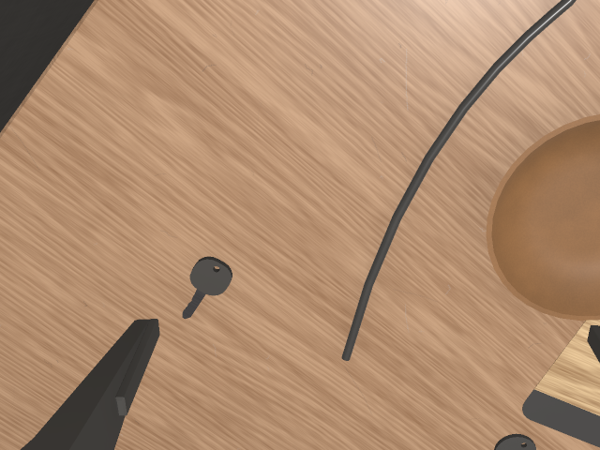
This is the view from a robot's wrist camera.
What distance separates the spot at (271, 103) from the camera, in m? Format: JSON
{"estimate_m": 0.356}
The key near (207, 281) is less than 1 m from camera, true? Format: JSON
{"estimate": true}
is the spot at (366, 414) nearer to camera compared to the spot at (471, 173)
Format: JSON
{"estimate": false}
I wonder if the spot at (521, 179) is further away from the camera than the spot at (66, 349). Format: JSON
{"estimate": false}
What's the z-distance of the spot at (203, 190) from the camera, in m? Format: JSON
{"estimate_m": 0.381}
